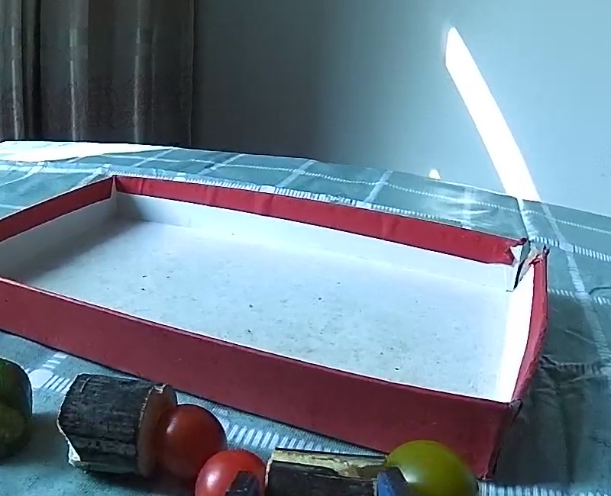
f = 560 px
Query: depth of the red tray seen at (246,366)
(in cm) Just the number.
Result: 21.0
Query: Looking at this photo, what's the depth of the point at (324,412) in cm? Just the number.
Result: 20.5
Query: how far is the red tray seen at (246,366) from the point at (189,138) in real life
(in cm) Just the number.
Result: 129.3
Query: Please report the distance between the lens and the point at (332,51). (in cm) Just the number.
Result: 120.2
Query: please estimate depth for the point at (593,72)
(in cm) Just the number.
Result: 93.1
Query: Now determine: the point at (189,138) or the point at (536,337), which is farther from the camera?
Result: point at (189,138)
